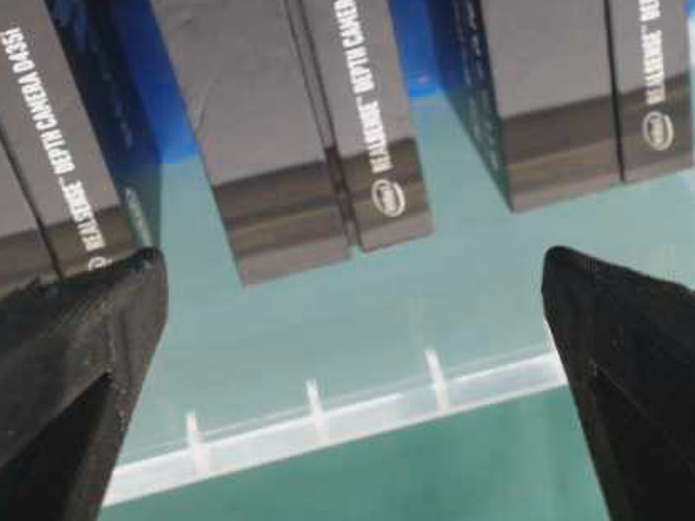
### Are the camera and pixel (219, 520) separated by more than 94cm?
No

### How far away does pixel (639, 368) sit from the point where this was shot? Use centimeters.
12.8cm

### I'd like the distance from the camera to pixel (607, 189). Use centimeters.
28.8cm

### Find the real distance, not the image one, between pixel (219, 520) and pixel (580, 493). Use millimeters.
170mm

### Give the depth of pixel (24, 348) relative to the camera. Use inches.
4.8in

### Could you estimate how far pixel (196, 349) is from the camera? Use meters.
0.292m

